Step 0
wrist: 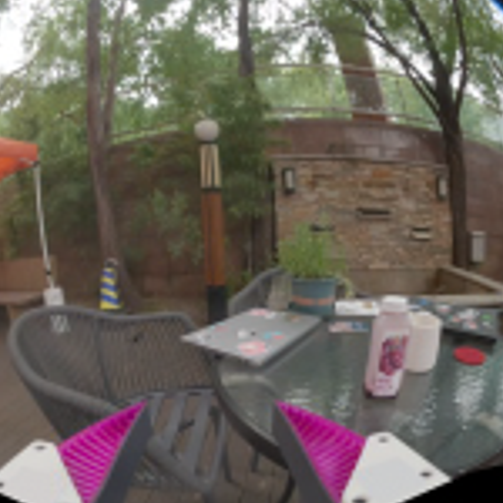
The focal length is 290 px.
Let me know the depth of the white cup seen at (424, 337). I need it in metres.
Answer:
0.46 meters
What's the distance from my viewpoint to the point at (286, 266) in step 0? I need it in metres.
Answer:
0.89 meters
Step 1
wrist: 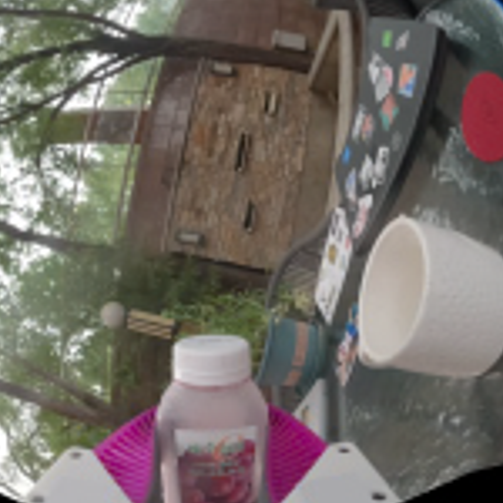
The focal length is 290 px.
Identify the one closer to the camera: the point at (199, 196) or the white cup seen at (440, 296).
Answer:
the white cup seen at (440, 296)
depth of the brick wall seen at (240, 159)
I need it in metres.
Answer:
3.19 meters
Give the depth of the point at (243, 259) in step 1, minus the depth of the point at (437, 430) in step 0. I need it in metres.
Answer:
2.97 meters
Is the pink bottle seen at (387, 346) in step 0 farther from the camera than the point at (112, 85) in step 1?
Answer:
no
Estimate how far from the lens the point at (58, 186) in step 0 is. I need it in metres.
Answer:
2.86 meters
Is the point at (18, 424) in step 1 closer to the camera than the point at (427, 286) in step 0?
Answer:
yes
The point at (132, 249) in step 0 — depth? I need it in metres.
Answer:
3.20 meters
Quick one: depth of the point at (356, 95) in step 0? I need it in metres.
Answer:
3.39 meters
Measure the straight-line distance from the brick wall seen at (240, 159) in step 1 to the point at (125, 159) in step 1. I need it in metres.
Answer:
1.38 meters
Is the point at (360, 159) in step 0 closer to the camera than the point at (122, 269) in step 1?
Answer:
no
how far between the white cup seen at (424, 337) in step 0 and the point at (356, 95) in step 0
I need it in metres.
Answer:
3.91 meters
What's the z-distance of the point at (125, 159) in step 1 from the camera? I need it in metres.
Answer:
3.22 meters
